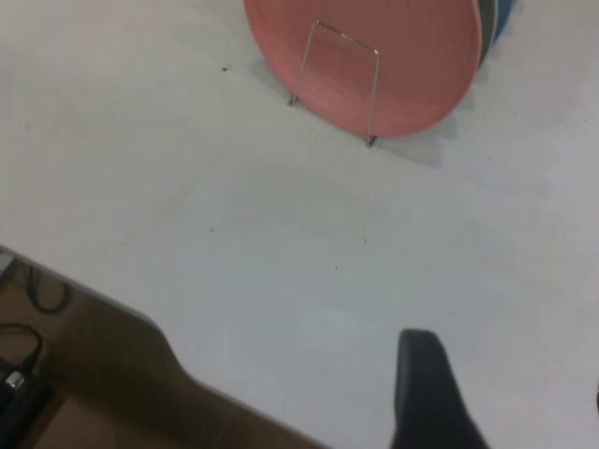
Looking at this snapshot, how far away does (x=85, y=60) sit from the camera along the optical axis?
0.54 metres

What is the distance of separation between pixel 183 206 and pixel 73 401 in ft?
2.79

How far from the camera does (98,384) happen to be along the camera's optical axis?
117.0 centimetres

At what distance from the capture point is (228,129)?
1.672ft

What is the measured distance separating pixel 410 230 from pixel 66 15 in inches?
15.44

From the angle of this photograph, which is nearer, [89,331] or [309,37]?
[309,37]

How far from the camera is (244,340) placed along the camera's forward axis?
1.382 feet

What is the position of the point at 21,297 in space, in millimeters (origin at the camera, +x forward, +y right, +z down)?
(1244, -590, 149)

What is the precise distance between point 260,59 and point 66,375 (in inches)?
35.10

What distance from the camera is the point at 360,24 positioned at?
442 millimetres

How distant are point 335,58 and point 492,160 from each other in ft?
0.55

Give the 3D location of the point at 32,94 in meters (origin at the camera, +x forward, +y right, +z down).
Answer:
(0.514, -0.235, -0.121)

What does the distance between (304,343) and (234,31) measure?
1.058 feet

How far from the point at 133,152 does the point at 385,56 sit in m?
0.23

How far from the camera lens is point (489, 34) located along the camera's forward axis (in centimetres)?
40.9

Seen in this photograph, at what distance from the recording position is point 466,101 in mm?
541

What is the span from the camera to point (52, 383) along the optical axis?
46.03 inches

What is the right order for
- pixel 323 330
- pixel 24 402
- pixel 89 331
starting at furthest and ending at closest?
pixel 89 331 → pixel 24 402 → pixel 323 330

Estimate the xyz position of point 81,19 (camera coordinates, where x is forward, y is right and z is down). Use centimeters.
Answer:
(56.1, -20.7, -20.6)

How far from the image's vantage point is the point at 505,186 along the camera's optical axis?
499 millimetres

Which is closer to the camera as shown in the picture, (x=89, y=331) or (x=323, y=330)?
(x=323, y=330)

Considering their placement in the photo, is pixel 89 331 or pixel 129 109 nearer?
pixel 129 109

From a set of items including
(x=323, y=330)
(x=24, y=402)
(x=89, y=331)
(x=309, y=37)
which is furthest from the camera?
(x=89, y=331)
